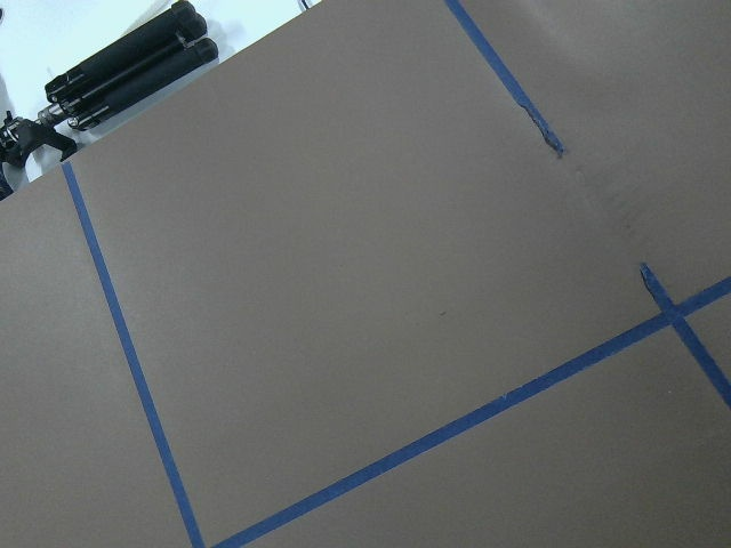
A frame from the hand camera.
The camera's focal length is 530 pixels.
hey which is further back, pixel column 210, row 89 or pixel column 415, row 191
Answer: Pixel column 210, row 89.
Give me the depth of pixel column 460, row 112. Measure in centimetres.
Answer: 45.2 cm.
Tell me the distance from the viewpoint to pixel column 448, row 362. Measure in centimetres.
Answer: 40.9 cm.
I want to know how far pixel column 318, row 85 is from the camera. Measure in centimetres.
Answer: 48.9 cm.
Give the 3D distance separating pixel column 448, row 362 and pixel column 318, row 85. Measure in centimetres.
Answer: 27.7 cm.
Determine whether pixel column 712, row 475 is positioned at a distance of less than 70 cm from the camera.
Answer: Yes.
